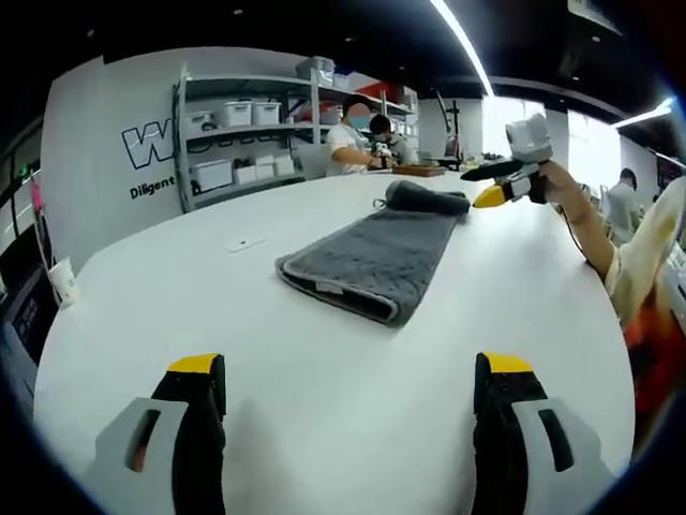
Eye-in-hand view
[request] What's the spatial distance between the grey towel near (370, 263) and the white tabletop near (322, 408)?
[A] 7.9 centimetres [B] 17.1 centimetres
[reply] [B] 17.1 centimetres
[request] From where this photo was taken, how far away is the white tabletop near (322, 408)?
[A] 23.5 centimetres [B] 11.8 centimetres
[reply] [B] 11.8 centimetres
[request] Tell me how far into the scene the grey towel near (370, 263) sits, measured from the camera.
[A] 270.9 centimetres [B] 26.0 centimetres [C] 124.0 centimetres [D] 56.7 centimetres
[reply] [B] 26.0 centimetres
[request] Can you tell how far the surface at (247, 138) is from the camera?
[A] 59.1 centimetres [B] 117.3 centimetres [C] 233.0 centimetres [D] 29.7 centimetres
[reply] [C] 233.0 centimetres
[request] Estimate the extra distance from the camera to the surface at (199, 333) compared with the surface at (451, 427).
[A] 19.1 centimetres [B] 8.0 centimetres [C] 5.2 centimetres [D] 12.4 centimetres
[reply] [B] 8.0 centimetres
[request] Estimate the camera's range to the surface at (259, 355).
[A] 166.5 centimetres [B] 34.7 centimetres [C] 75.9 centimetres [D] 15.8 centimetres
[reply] [D] 15.8 centimetres
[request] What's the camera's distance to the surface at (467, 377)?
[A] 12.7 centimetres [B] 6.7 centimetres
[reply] [A] 12.7 centimetres
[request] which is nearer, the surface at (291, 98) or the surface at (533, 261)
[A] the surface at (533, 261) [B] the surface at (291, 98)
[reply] [A] the surface at (533, 261)
